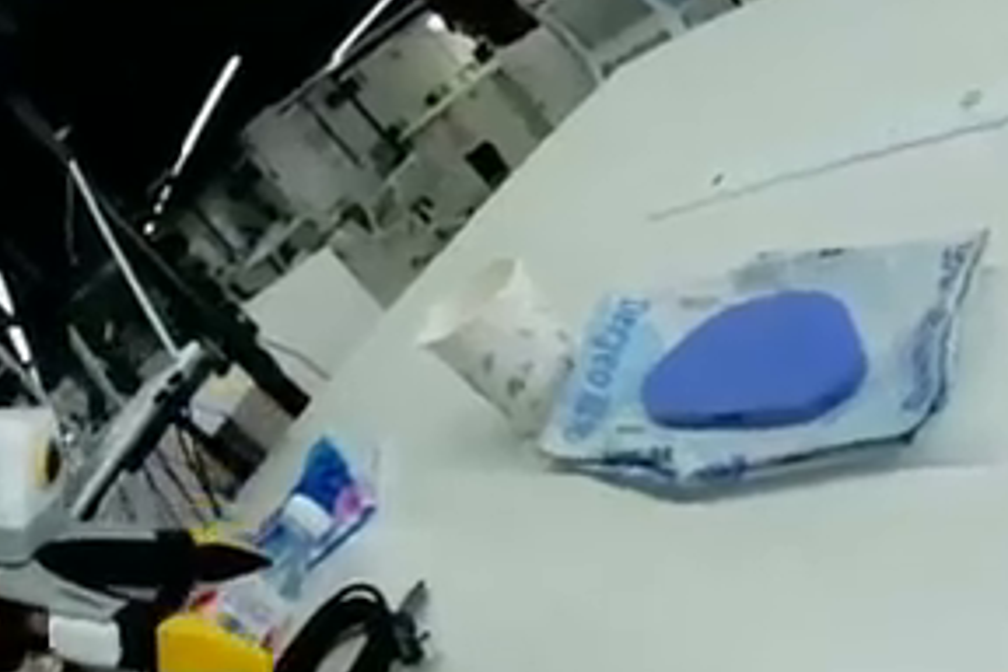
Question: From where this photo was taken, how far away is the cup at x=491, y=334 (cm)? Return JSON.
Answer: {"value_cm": 37.4}

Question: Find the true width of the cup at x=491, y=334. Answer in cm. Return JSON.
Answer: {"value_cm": 5.7}

